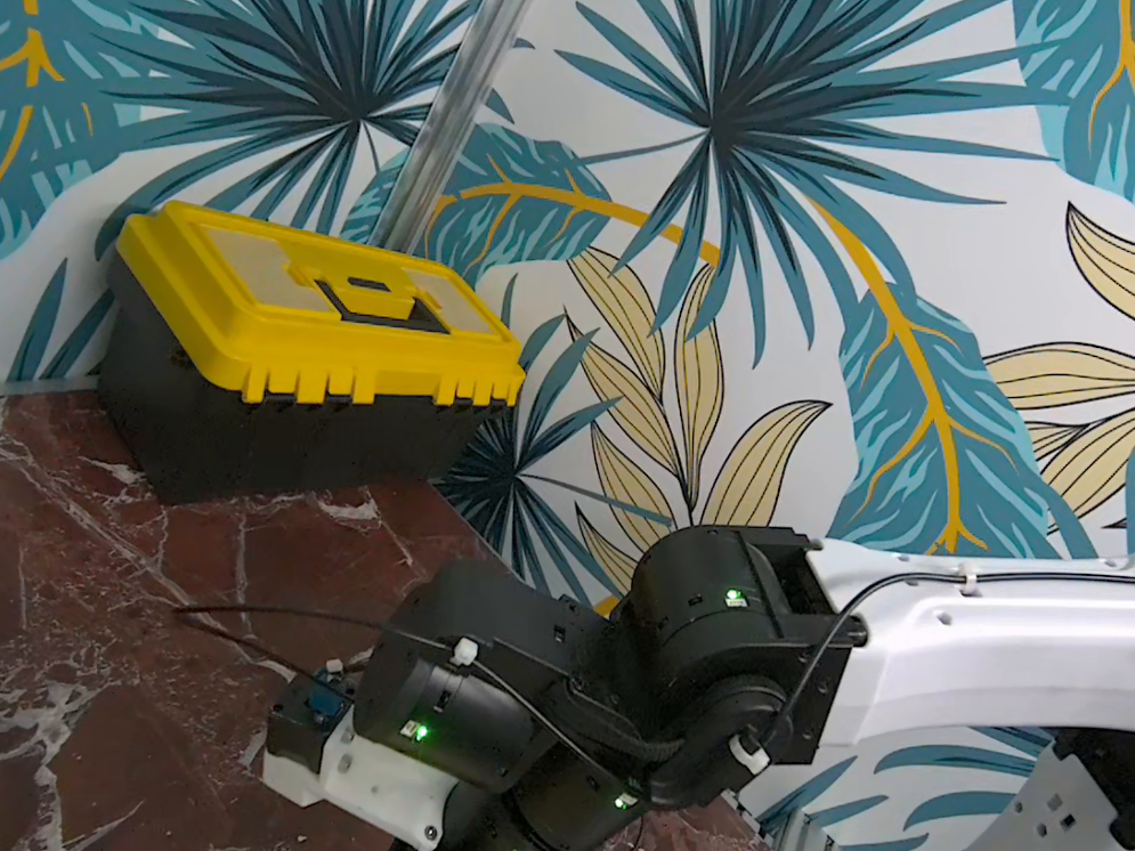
Question: Work out how far the yellow lid is from the camera's viewpoint. Give it in centimetres. Leave out the unit.
Answer: 59

Question: Compute the real length of the yellow lid. Give it in centimetres. Leave out the unit.
Answer: 35

